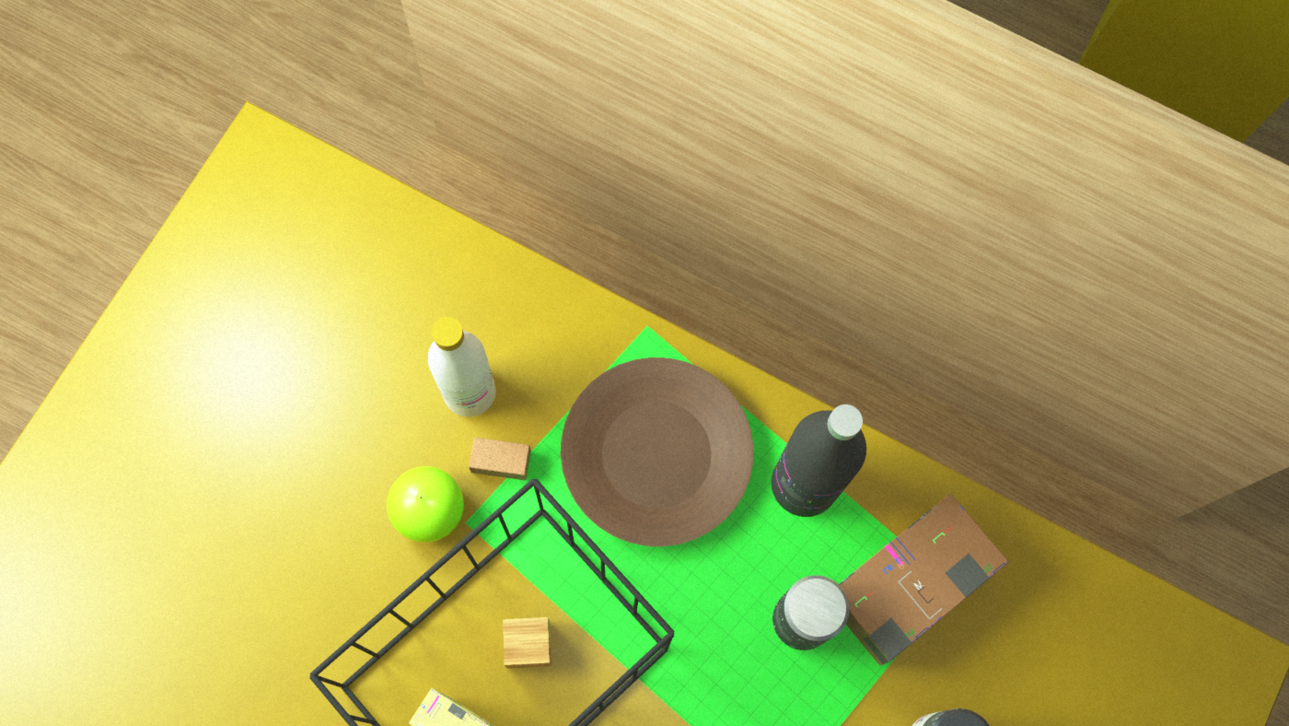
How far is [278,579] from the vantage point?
1.600 meters

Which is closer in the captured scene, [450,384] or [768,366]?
[450,384]

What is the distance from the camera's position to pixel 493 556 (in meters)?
1.604

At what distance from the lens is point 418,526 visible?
1553mm

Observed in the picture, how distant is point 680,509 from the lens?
1622 mm

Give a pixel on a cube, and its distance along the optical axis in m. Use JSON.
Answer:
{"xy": [527, 642], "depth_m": 1.539}

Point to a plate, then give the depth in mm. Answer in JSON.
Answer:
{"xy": [656, 451], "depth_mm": 1642}

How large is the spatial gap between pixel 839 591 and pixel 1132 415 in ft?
2.572

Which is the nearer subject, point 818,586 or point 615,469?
point 818,586

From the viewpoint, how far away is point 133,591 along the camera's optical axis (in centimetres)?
159.4

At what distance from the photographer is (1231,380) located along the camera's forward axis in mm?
1821

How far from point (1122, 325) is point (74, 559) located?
1.270m

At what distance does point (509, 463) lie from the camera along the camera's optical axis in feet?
5.269

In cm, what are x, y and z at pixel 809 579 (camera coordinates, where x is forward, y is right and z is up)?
(148.9, 16.7, -21.9)

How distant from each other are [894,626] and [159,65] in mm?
1703

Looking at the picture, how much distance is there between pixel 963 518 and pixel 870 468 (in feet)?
0.419

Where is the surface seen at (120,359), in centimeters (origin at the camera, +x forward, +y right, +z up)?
(166.3, -59.4, 0.4)

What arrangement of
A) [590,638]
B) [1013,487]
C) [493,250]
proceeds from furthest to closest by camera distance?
[1013,487] → [493,250] → [590,638]

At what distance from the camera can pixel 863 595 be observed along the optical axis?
1.542 metres
